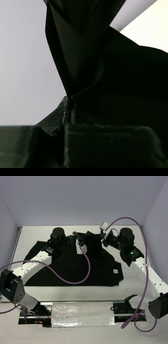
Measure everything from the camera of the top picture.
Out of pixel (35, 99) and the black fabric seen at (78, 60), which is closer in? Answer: The black fabric seen at (78, 60)
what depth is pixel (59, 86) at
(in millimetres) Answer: 570 mm
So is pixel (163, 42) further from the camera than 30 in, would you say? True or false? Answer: False
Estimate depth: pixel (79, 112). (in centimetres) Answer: 10 cm
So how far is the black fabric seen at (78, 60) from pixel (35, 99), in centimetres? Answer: 43 cm
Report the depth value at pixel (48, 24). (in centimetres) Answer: 11 cm
